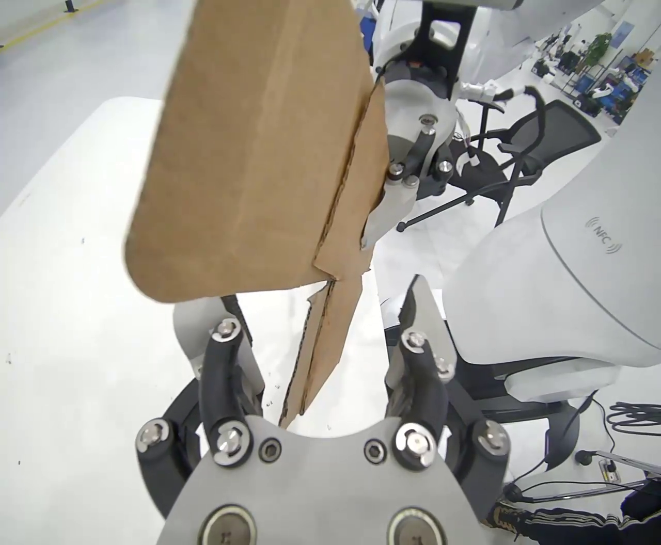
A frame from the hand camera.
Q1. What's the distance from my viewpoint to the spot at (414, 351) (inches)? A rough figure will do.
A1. 3

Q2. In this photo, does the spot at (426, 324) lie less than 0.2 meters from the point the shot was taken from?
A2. Yes.

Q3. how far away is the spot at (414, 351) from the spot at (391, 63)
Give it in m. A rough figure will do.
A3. 0.22

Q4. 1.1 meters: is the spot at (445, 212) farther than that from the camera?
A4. Yes.

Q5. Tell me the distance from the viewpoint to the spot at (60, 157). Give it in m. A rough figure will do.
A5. 0.41

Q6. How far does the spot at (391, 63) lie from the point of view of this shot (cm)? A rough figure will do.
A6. 18

